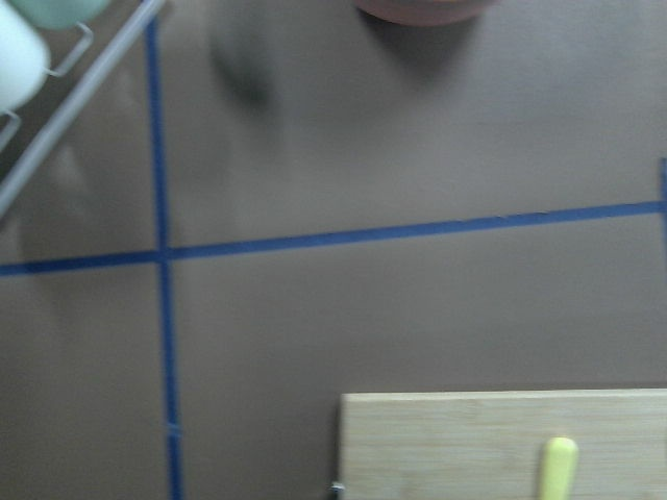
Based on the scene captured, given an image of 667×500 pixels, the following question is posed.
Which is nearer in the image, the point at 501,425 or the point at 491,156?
the point at 501,425

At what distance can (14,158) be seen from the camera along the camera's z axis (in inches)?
15.08

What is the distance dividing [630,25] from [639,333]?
0.25 meters

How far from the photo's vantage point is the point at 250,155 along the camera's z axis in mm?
389

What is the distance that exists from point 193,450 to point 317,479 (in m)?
0.10

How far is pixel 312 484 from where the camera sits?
37.4cm

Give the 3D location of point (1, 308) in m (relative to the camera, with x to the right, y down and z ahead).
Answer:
(-0.260, 0.044, 0.378)

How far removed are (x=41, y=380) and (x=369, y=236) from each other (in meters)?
0.28

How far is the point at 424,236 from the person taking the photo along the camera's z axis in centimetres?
38.7

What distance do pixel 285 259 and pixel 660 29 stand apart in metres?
0.36

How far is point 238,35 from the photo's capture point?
0.39 m

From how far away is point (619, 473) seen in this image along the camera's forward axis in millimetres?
360

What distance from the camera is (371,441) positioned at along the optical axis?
362 mm

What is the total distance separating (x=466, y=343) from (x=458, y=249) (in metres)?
0.07

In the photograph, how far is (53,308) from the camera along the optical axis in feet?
1.24

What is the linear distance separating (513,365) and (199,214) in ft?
0.90

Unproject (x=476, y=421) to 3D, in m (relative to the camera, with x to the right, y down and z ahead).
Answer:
(0.107, 0.126, 0.362)

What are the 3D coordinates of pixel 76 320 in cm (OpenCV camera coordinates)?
(-20.1, 5.3, 37.8)

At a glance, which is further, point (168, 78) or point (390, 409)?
point (168, 78)

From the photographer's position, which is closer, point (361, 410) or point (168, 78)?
point (361, 410)

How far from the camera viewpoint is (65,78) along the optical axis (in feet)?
1.27
